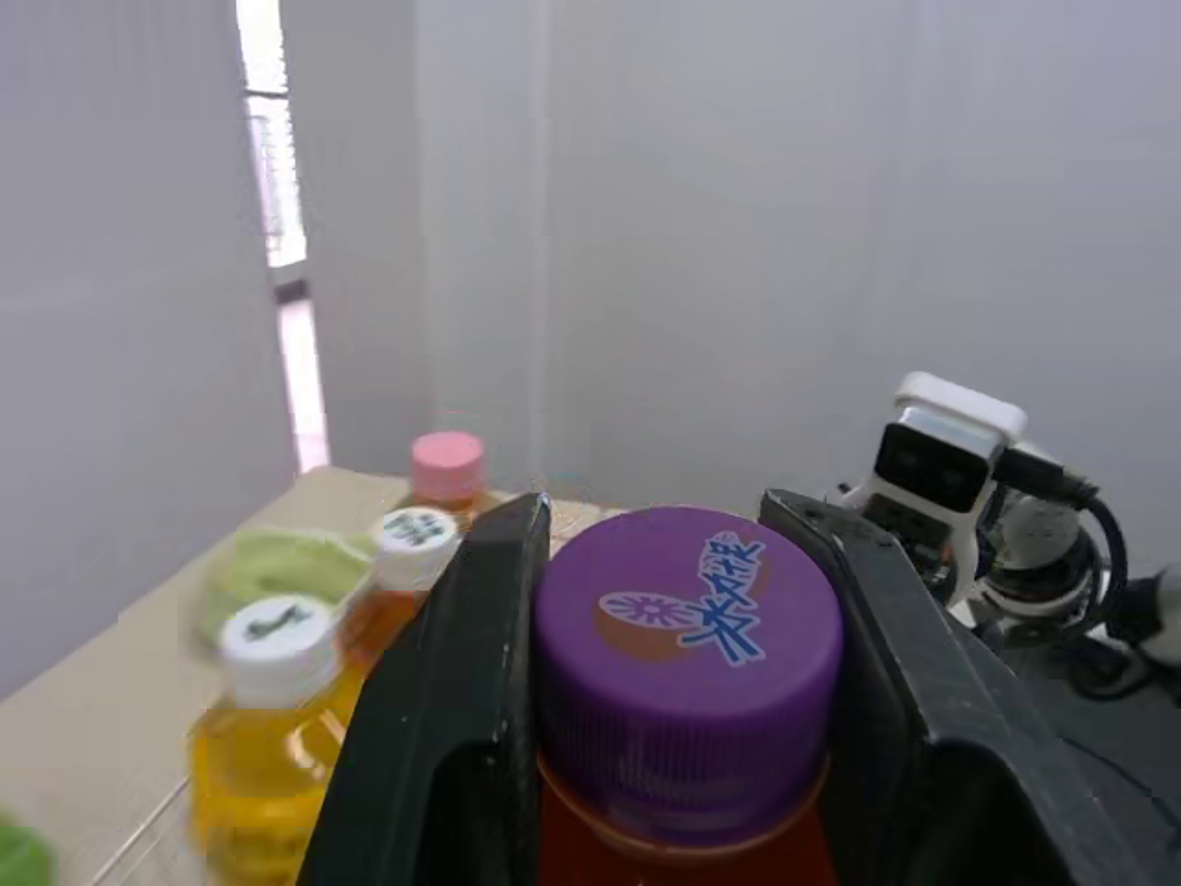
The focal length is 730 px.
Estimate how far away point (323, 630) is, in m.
0.22
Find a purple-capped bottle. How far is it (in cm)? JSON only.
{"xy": [687, 626], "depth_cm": 7.0}
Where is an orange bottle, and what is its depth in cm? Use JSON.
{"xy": [416, 536], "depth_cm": 25.8}
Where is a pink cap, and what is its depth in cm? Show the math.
Position in the image: (449, 456)
Opposite edges: (412, 466), (482, 466)
Size in pixels = 482 - 412 = 70 px
True size ~ 2.8 cm
Depth = focal length * true size / size in pixels = 730 * 2.8 / 70 = 29.2 cm
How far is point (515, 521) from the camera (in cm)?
8.4
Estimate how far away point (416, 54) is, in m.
0.84
